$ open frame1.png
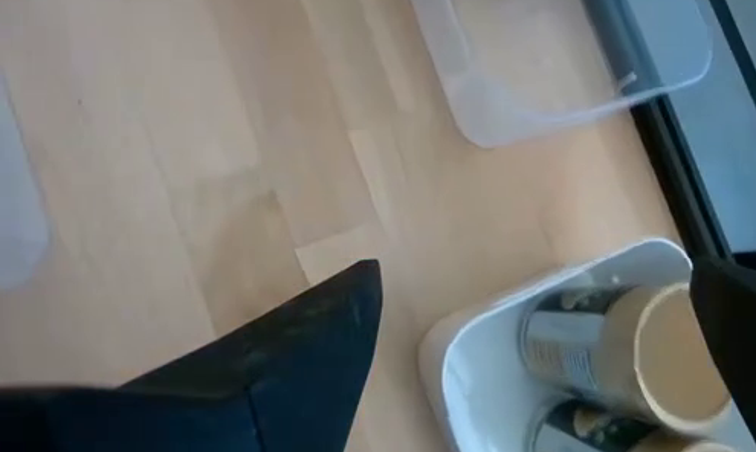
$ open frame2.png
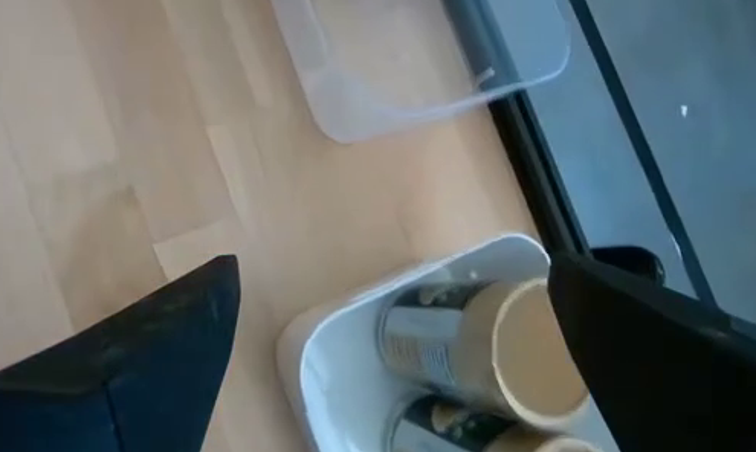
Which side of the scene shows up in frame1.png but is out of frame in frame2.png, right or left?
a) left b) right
a)
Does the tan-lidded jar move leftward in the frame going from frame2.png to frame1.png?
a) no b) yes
a)
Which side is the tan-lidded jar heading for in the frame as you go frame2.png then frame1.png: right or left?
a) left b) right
b)
